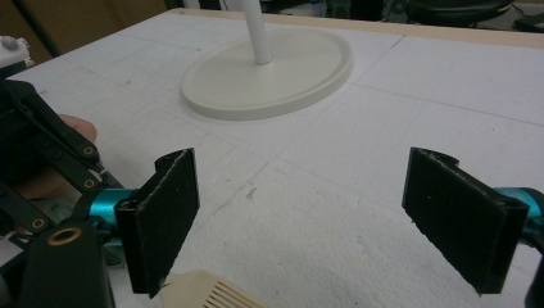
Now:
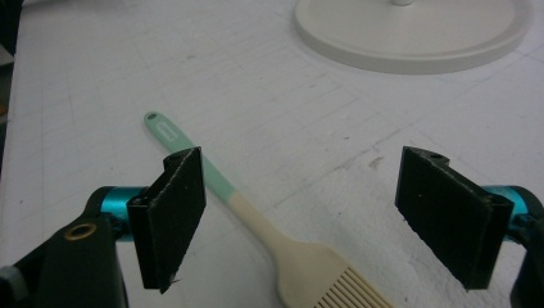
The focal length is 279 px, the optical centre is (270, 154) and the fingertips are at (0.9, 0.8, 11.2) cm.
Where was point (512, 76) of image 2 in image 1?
[346, 100]
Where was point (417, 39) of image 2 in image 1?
[276, 88]
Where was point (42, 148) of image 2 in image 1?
out of view
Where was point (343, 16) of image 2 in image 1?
[219, 81]
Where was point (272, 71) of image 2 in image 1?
[166, 140]
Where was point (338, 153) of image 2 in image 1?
[222, 194]
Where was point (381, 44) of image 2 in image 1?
[249, 98]
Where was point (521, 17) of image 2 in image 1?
[345, 54]
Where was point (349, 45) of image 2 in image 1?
[225, 105]
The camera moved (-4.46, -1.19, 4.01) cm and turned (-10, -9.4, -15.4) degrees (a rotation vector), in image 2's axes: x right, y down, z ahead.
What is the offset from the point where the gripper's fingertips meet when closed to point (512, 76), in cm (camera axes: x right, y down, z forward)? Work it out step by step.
In image 1: (346, 100)
Lens distortion: small
Without the rotation = (346, 100) rotated by (10, 9.4, 15.4) degrees = (423, 74)
Shift in x = 423 - 512 = -89 px
Pixels from centre = 423 - 270 = 153 px
Depth = (focal length · move right - pixels from centre · move ahead) / shift = (279 · (-4.46) - 153 · 4.01) / (-89) = (-1244.34 - 613.53) / (-89) = -1857.87 / (-89) = 20.9 cm
Right of the camera ≈ 18.3 cm
Down from the camera ≈ -5.9 cm
From the fingertips = (right, down, depth) - fingertips = (18.3, -5.9, 20.9) - (0.9, 0.8, 11.2) = (17.4, -6.7, 9.7) cm
Would the fingertips close on that exact spot? no
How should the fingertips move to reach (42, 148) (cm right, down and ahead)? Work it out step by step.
In image 1: out of view, so can't triangulate
Depth ≈ 20.6 cm
Right of the camera ≈ -17.0 cm
Down from the camera ≈ -0.5 cm
From the fingertips = (right, down, depth) - fingertips = (-17.0, -0.5, 20.6) - (0.9, 0.8, 11.2) = (-17.9, -1.3, 9.4) cm
Would the fingertips close on that exact spot? no
